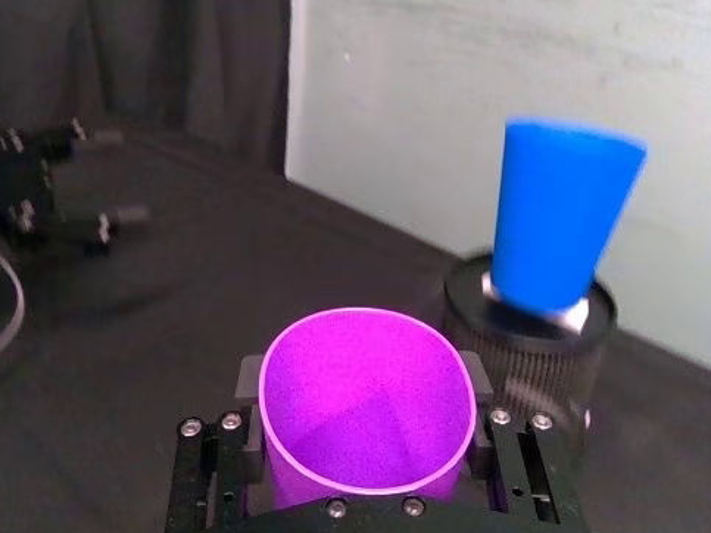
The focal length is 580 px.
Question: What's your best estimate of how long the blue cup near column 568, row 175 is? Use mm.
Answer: 93 millimeters

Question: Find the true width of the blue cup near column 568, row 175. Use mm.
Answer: 50 millimeters

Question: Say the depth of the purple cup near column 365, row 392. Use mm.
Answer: 167 millimeters

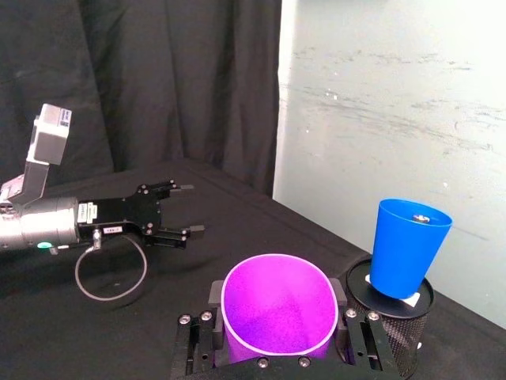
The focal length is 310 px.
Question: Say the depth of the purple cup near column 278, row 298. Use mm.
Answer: 165 millimeters

